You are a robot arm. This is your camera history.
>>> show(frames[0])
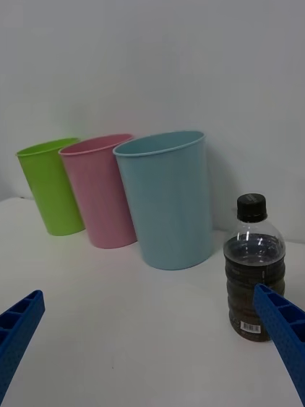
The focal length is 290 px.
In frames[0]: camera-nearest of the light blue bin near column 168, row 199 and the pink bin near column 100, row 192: light blue bin
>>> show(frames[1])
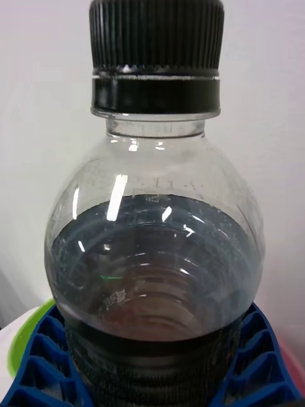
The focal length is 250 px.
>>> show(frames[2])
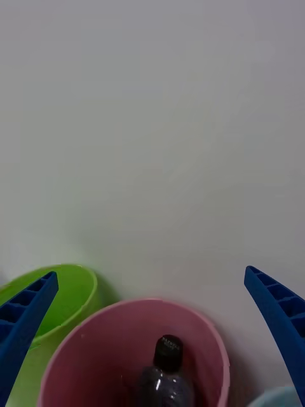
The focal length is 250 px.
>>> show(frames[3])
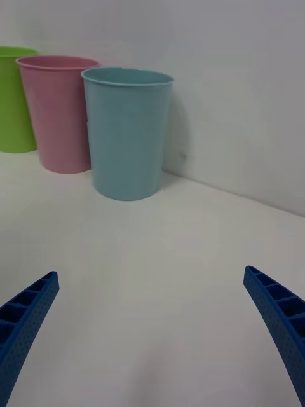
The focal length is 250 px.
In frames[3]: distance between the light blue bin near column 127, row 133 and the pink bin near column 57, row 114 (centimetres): 16.7
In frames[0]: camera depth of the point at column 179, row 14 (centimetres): 48.3
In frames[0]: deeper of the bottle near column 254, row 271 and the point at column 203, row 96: point at column 203, row 96
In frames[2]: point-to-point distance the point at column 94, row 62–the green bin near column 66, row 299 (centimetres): 36.5
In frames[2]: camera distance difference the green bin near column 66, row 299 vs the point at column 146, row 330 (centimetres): 11.9
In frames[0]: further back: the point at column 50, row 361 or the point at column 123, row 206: point at column 123, row 206
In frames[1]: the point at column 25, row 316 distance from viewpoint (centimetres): 72.9
